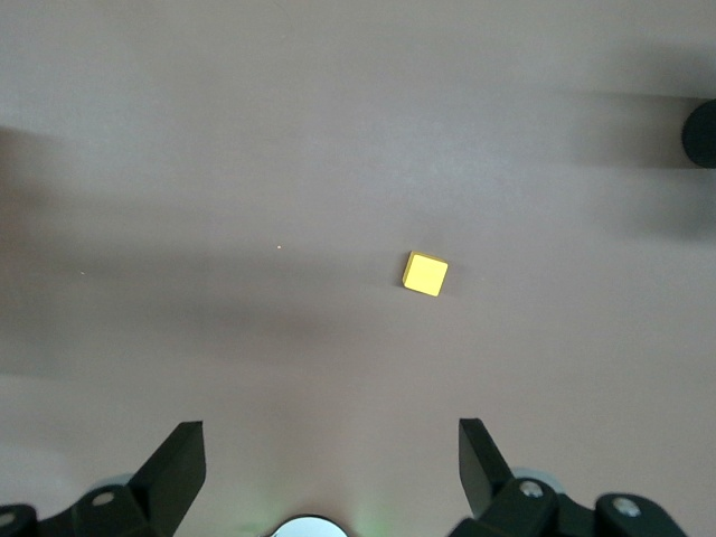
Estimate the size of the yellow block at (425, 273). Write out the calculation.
Physical span: about 5.3 cm
Endpoints: (407, 267), (443, 279)
Span in pixels = sqrt((443 - 407)^2 + (279 - 267)^2) = 38 px
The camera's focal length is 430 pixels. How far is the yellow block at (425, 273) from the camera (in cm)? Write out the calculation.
Distance from the camera = focal length * physical span / span in pixels = 430 * 5.3 / 38 = 60.0 cm
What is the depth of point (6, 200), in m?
0.661
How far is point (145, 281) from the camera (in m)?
0.674
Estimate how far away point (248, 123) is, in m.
0.629
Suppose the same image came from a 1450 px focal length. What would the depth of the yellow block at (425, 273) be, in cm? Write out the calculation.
Distance from the camera = focal length * physical span / span in pixels = 1450 * 5.3 / 38 = 202.2 cm
